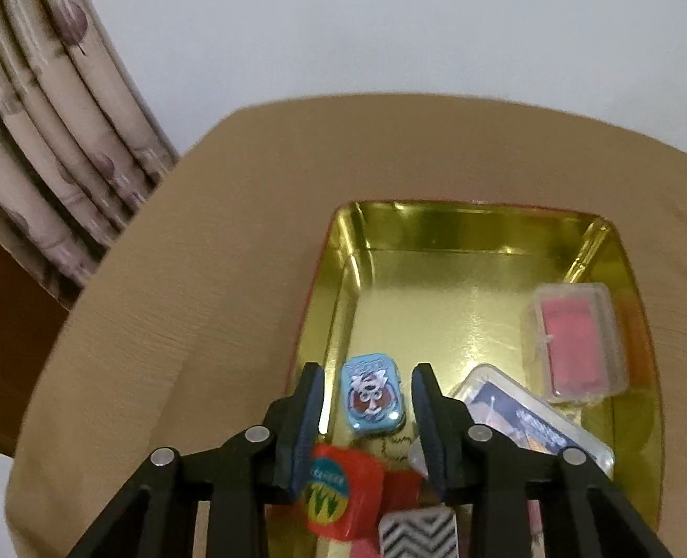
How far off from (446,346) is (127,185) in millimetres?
704

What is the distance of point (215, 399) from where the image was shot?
7.45 inches

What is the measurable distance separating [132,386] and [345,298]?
185 mm

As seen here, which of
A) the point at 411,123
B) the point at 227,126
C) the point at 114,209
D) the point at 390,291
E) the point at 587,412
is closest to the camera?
the point at 587,412

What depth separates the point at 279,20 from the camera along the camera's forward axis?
337 millimetres

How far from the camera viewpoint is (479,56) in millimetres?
306

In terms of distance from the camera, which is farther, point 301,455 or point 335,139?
point 335,139

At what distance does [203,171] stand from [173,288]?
182 mm

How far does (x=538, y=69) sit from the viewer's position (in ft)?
0.937

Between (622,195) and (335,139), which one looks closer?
(622,195)

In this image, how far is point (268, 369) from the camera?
194mm

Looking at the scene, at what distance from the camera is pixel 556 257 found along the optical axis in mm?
186

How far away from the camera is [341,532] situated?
0.091 metres

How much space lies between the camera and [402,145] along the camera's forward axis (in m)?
0.299

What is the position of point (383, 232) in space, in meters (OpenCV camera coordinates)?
(0.025, -0.029, 0.203)

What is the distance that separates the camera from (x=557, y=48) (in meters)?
0.252

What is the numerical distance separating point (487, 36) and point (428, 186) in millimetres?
238

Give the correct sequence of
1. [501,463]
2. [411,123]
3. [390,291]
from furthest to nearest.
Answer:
[411,123], [390,291], [501,463]

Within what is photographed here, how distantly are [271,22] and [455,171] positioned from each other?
343 mm

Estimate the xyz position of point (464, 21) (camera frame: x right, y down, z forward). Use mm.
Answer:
(134, -309, 275)

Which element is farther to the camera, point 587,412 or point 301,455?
point 587,412

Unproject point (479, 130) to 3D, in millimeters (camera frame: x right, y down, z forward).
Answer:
(140, -159, 296)

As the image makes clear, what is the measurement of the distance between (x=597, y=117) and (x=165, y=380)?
1.810 feet
